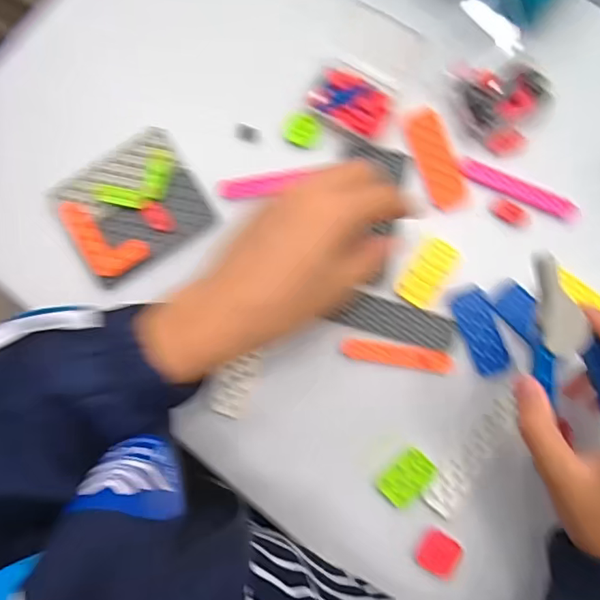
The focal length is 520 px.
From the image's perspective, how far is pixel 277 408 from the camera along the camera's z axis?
0.37 metres

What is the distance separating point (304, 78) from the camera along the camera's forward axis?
434 millimetres

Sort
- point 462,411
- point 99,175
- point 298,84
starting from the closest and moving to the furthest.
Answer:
point 462,411, point 99,175, point 298,84

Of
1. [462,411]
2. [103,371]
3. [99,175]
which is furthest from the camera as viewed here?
[99,175]

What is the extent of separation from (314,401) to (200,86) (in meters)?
0.29

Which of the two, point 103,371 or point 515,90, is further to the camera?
point 515,90

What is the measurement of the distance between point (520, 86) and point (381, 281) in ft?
0.57

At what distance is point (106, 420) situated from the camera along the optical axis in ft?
0.87

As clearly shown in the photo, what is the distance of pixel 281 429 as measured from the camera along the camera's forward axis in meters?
0.37

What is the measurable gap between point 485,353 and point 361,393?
0.296 feet

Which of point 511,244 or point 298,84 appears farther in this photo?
point 298,84

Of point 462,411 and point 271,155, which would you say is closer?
point 462,411

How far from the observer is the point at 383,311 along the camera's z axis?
0.36m

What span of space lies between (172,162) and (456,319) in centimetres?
23.5

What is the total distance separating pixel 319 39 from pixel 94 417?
340 millimetres

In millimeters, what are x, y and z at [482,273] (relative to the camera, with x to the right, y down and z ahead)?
(129, -19, 365)

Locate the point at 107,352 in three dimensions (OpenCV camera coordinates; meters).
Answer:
(-0.101, 0.028, 0.269)

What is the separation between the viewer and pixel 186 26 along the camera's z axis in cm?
42.7

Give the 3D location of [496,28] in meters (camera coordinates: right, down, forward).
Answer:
(0.143, -0.198, 0.377)

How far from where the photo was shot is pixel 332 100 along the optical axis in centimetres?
38.3

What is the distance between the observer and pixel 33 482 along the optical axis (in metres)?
0.26

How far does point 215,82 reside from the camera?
0.45 metres

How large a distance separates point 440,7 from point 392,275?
0.701ft
